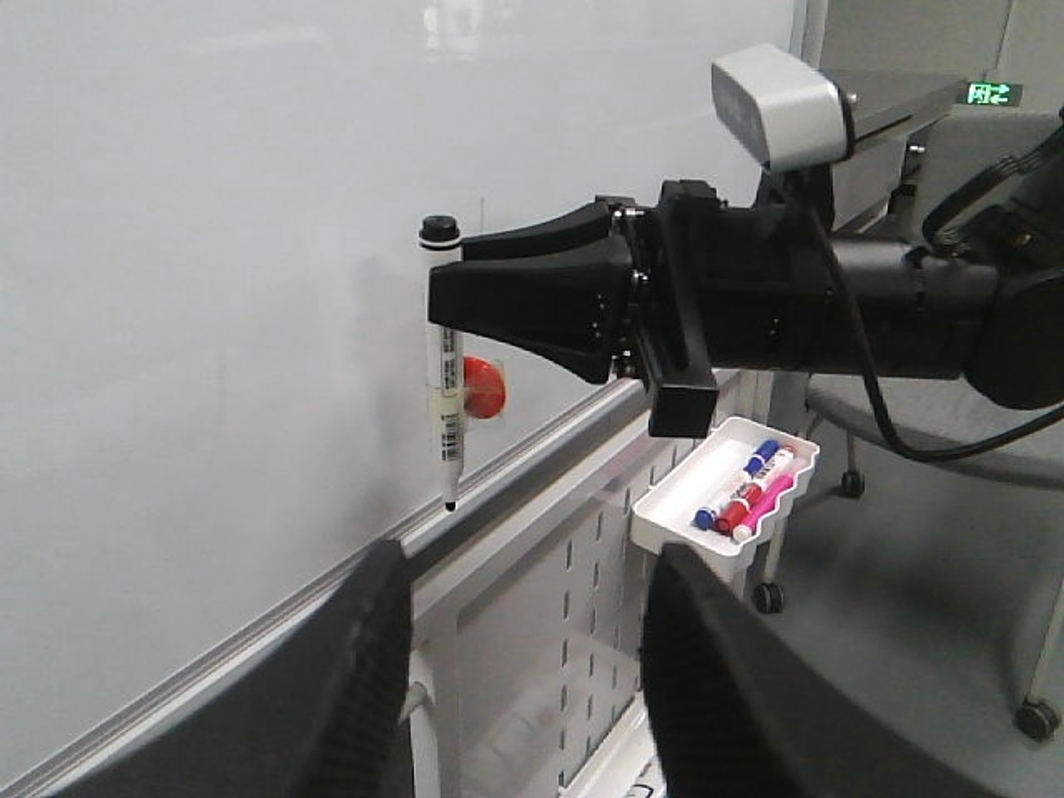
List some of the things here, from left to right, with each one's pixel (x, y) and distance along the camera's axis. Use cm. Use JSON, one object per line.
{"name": "whiteboard", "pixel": [211, 273], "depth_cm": 26.4}
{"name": "white plastic tray", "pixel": [664, 514], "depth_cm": 62.7}
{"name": "blue marker", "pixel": [705, 517], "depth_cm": 63.5}
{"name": "red marker", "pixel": [743, 499], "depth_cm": 65.8}

